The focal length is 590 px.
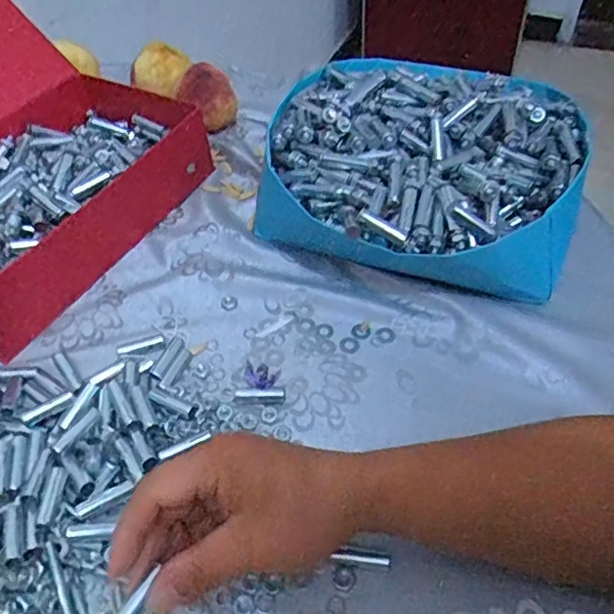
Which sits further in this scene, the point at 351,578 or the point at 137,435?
the point at 137,435

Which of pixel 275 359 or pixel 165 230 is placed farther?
pixel 165 230

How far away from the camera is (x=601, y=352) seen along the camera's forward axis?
482mm

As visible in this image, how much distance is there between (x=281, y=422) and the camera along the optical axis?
17.69 inches

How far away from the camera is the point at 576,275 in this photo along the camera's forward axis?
21.00 inches

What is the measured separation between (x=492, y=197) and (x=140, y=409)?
318 millimetres

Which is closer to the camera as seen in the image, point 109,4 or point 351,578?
point 351,578

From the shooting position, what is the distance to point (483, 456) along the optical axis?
340 millimetres

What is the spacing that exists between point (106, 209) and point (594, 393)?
50.1 centimetres

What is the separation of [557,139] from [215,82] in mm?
363

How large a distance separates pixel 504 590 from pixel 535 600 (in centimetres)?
1.9

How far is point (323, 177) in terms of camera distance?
1.656 feet

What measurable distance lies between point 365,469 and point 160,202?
42.8cm

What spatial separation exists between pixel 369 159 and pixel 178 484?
12.67 inches

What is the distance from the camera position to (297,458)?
1.055 feet

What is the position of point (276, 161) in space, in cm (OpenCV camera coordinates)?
(-2.8, -13.0, 52.9)

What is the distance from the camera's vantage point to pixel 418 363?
1.576 feet

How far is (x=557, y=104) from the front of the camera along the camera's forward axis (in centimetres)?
54.8

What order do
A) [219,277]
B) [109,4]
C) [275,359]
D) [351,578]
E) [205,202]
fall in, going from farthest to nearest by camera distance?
[109,4]
[205,202]
[219,277]
[275,359]
[351,578]

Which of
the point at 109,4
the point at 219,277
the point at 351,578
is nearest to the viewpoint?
the point at 351,578

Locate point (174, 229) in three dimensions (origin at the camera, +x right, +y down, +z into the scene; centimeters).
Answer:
(-13.4, -7.9, 59.8)

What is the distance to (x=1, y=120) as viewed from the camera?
608 millimetres

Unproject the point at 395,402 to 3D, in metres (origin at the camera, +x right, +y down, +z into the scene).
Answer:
(0.069, 0.074, 0.458)
